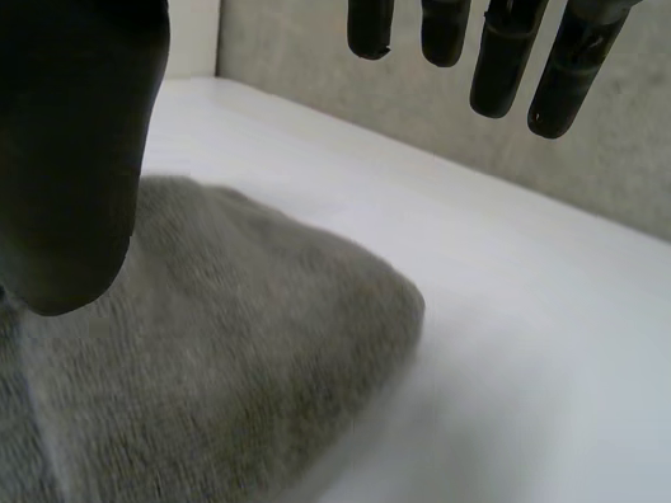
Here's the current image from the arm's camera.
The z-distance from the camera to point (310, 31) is 796 mm.
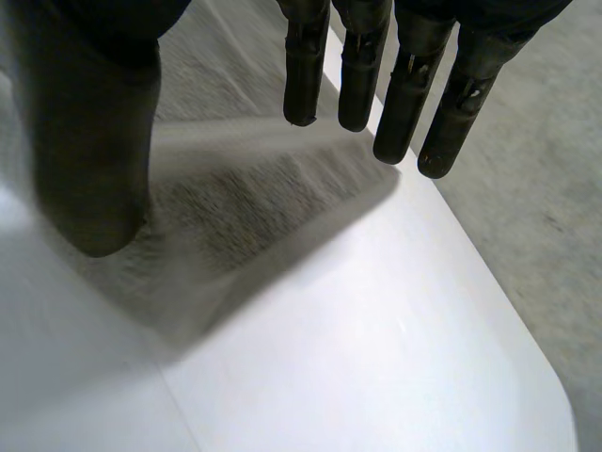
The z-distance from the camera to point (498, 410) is 333 mm.
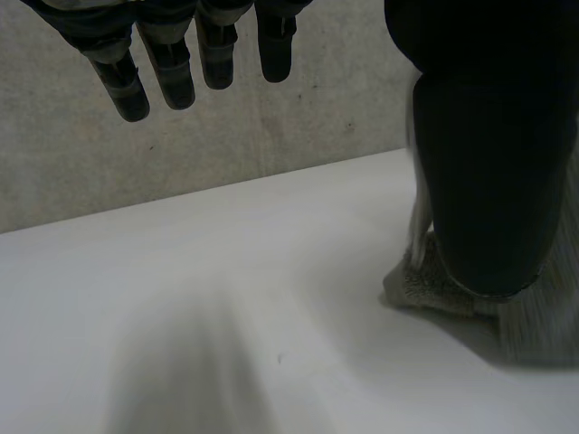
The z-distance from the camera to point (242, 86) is 691 mm.
